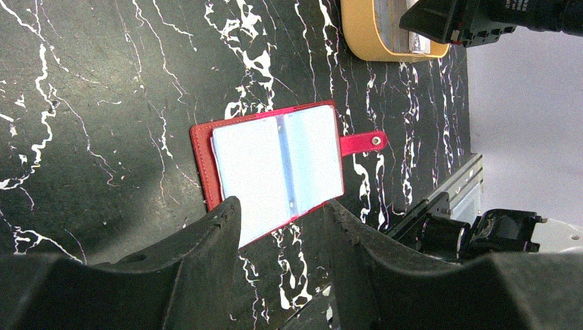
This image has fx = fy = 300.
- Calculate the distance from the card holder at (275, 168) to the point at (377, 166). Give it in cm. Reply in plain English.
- Roughly 17.6 centimeters in a straight line.
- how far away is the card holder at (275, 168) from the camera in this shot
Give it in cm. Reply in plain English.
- I'd estimate 25.9 centimeters.
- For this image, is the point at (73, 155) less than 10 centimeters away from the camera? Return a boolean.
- false
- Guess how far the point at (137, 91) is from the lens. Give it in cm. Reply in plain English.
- Around 18.8 centimeters.
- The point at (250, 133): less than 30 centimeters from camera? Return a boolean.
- true
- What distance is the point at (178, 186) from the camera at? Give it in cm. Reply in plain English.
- 21.0 centimeters, roughly.
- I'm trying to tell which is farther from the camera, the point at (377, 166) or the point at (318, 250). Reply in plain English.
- My answer is the point at (377, 166).
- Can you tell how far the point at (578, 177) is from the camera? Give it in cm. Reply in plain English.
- It's roughly 52.9 centimeters from the lens.
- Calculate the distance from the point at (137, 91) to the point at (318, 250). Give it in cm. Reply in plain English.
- Roughly 22.7 centimeters in a straight line.
